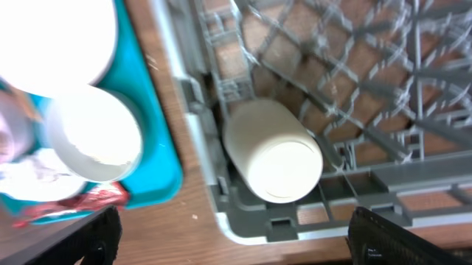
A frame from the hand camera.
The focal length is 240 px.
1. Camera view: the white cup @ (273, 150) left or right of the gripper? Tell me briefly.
Right, as far as I can tell.
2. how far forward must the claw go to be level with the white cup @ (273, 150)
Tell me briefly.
2.7 in.
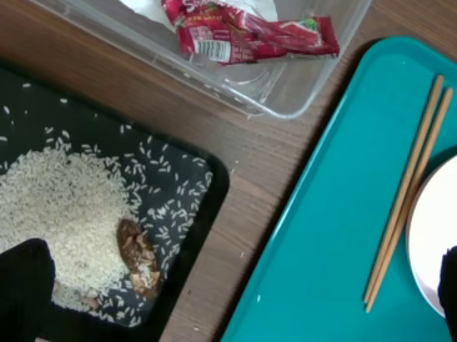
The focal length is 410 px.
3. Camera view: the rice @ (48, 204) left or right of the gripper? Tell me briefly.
Left, as far as I can tell.
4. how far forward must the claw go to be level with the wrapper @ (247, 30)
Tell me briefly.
8.7 in.
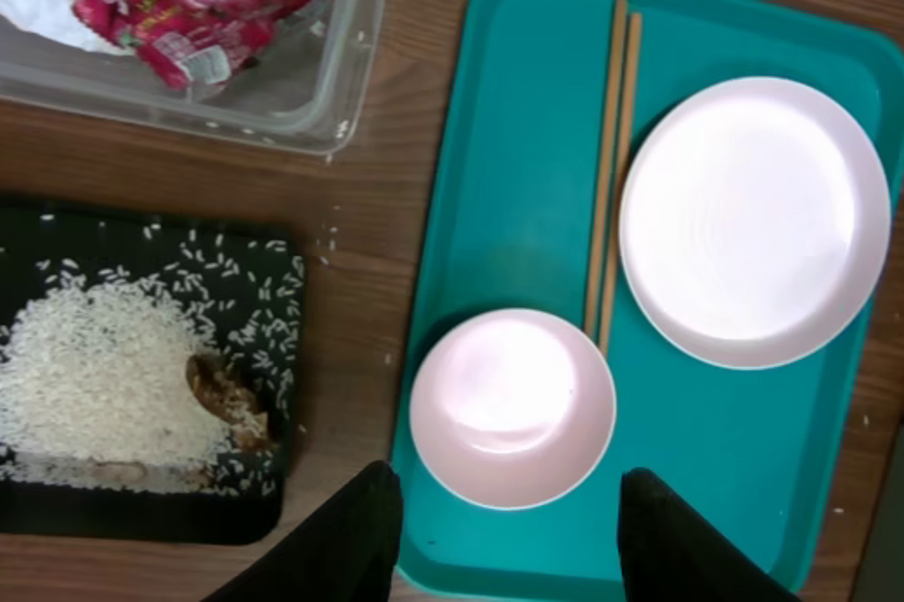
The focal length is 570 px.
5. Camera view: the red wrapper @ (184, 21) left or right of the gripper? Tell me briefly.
Left, as far as I can tell.
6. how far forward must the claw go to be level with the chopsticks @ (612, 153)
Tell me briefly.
11.6 in.
